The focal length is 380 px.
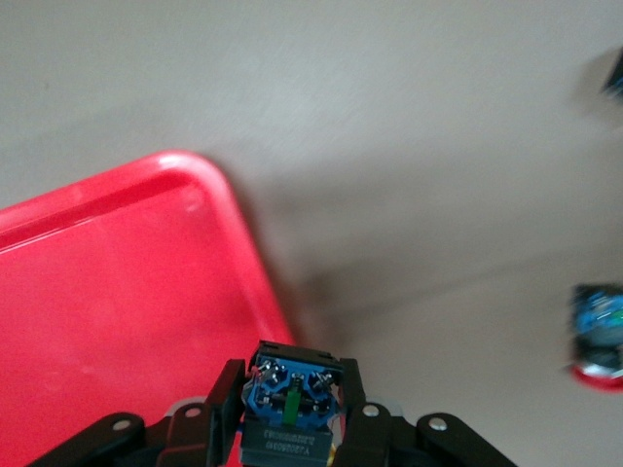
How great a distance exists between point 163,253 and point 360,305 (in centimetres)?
15.4

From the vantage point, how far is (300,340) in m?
0.299

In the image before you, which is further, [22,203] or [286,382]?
[22,203]

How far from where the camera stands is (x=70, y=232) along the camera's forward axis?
27.1 centimetres

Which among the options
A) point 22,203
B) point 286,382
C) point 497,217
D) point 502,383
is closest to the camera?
point 286,382

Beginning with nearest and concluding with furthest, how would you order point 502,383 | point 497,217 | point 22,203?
1. point 22,203
2. point 497,217
3. point 502,383

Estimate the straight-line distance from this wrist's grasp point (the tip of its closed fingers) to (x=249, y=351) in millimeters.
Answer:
140

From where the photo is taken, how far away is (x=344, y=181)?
273 millimetres

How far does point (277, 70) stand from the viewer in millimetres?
256

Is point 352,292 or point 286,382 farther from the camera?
point 352,292

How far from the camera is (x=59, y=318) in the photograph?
11.22 inches

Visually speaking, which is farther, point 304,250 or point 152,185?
point 304,250

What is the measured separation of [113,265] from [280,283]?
0.125 meters

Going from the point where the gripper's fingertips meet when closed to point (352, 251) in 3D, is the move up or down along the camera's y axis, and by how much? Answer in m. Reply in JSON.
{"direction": "up", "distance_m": 0.052}

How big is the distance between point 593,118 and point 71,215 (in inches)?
14.82

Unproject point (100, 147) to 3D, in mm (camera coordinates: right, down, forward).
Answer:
(-150, -63, 262)

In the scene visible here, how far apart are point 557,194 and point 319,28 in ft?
0.691

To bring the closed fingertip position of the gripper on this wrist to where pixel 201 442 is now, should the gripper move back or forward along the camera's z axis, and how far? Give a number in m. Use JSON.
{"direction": "back", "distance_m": 0.067}

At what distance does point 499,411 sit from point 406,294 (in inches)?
5.43

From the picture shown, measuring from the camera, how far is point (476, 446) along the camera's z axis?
9.8 cm

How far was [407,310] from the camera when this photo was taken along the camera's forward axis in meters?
0.297

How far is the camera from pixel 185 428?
0.350 feet

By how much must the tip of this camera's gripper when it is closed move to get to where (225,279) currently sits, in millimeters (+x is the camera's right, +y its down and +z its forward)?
(-56, -31, 118)

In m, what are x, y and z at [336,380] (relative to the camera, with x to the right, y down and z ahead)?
(0.008, 0.054, 0.141)

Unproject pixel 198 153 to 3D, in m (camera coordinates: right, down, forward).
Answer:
(-0.082, -0.060, 0.265)

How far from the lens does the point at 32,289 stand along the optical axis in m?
0.279

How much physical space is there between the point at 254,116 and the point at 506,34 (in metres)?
0.182
